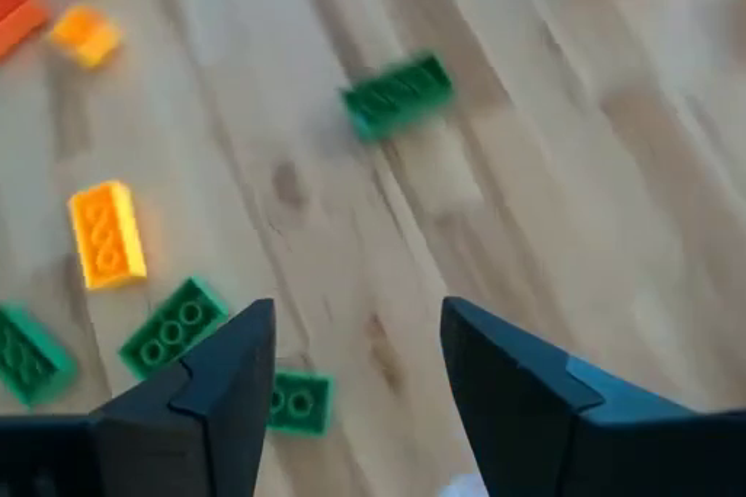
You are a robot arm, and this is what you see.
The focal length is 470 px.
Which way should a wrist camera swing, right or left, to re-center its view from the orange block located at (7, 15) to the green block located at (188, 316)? right
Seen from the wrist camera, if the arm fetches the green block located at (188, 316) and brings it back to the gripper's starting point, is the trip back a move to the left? no
